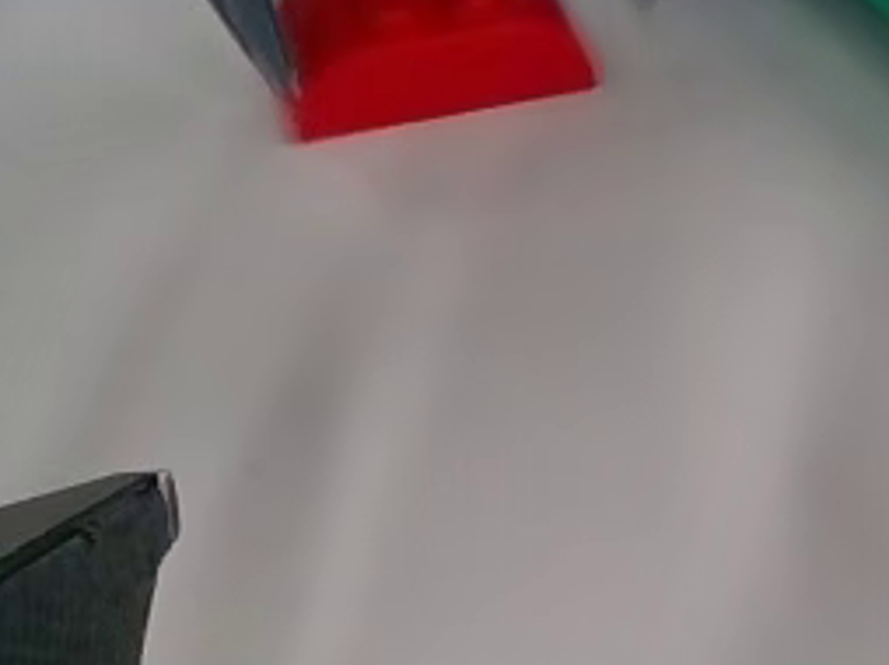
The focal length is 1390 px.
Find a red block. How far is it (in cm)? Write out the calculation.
Pixel: (439, 26)
Edges: (290, 52), (559, 4)
Size in pixels = √((559 - 290)² + (52 - 4)²) = 273 px
Real size ≈ 5.3 cm
Distance = focal length · real size / size in pixels = 1390 · 5.3 / 273 = 27.0 cm
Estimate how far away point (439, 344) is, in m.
0.236
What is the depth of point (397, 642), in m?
0.200
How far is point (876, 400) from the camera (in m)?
0.228
